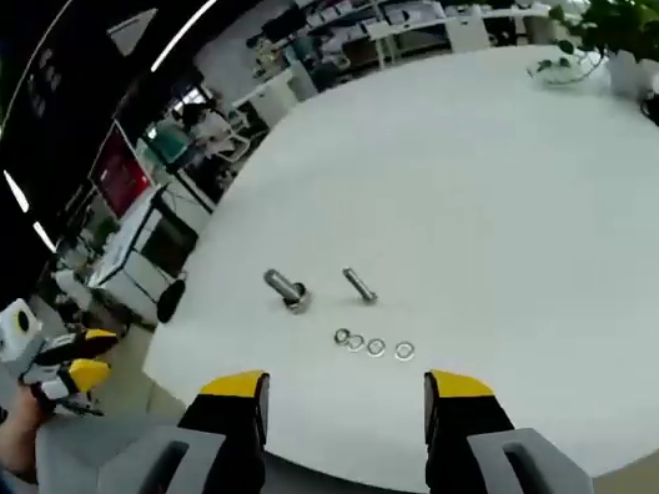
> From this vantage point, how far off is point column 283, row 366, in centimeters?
Around 29 centimeters.
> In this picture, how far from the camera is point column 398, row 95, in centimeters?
Around 62 centimeters.
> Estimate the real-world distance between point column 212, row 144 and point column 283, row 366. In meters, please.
Around 2.53 meters.
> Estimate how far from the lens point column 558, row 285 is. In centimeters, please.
Around 18 centimeters.
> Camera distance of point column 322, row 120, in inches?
Around 30 inches.
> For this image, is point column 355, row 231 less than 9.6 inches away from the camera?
Nope.
